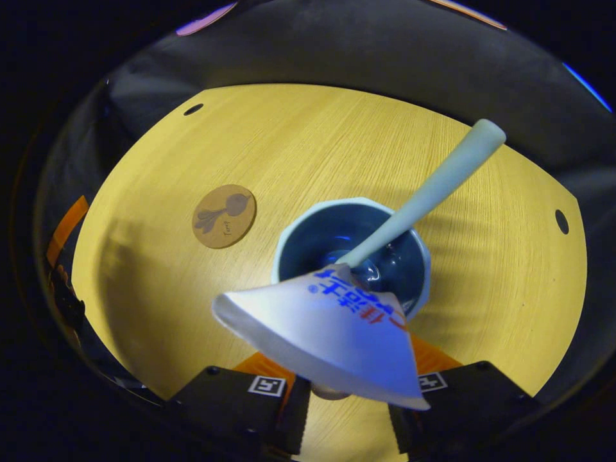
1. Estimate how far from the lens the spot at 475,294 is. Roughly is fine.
In this image, the depth of the spot at 475,294 is roughly 15 centimeters.
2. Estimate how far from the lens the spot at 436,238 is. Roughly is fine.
In this image, the depth of the spot at 436,238 is roughly 18 centimeters.
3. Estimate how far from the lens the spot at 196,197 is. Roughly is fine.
In this image, the depth of the spot at 196,197 is roughly 24 centimeters.
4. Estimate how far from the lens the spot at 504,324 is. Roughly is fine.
In this image, the depth of the spot at 504,324 is roughly 13 centimeters.
